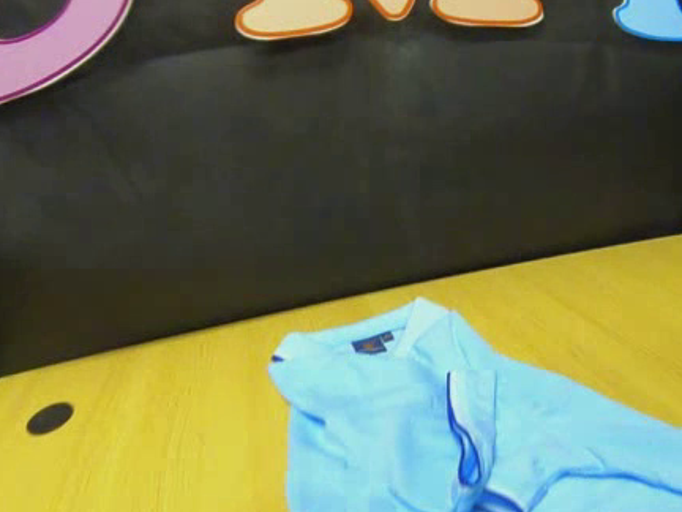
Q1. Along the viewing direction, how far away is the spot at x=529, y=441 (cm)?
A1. Approx. 25.2 cm.

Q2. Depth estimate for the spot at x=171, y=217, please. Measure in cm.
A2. Approx. 51.2 cm.

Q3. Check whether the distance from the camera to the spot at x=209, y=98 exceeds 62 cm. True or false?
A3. False.

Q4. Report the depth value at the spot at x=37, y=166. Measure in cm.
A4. Approx. 45.7 cm.

